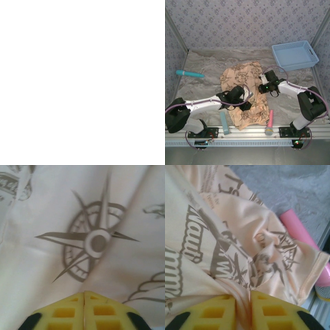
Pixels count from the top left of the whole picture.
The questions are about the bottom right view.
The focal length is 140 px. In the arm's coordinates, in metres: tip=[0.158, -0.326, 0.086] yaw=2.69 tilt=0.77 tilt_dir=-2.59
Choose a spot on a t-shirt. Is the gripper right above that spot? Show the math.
T-shirt: at (242, 226)
Where the gripper would land: (214, 287)
Error right in the picture ≈ 0.018 m
Error up in the picture ≈ 0.066 m
Picture right, in the arm's axes = (cos(yaw), sin(yaw)) = (cos(2.69), sin(2.69)) = (-0.900, 0.436)
Picture up, in the arm's axes = (-sin(yaw), cos(yaw)) = (-0.436, -0.900)
Move = error right × picture right + error up × picture up = 0.018 × (-0.900, 0.436) + 0.066 × (-0.436, -0.900) = (-0.045, -0.052) m
Goal = tip + move = (0.158, -0.326) + (-0.045, -0.052) = (0.113, -0.378) m
Length of the move = √((-0.045)² + (-0.052)²) = 0.069 m
Lined up (within 0.02 m)? 0.069 ≥ 0.02, so no
